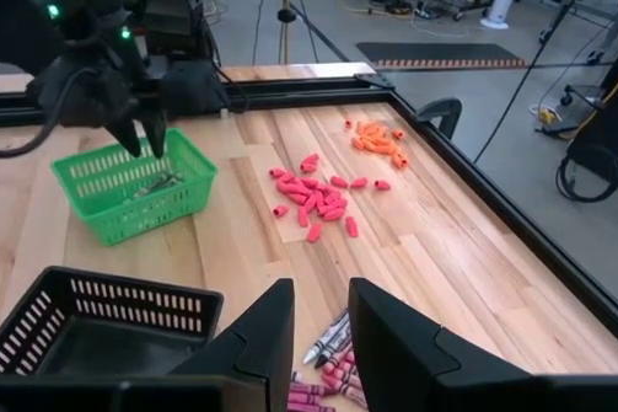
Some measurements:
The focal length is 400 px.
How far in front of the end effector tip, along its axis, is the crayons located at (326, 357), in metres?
Around 0.191 metres.

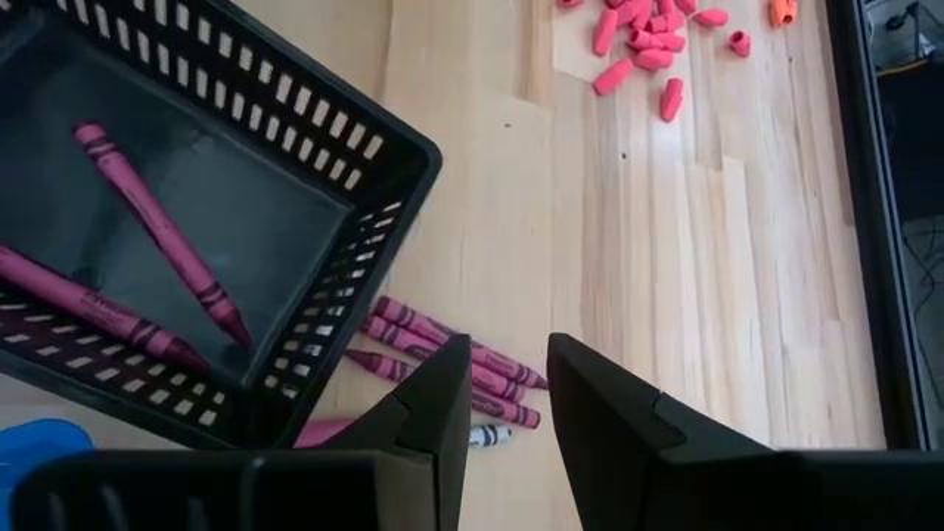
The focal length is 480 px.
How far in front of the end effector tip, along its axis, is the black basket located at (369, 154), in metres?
Around 0.086 metres.

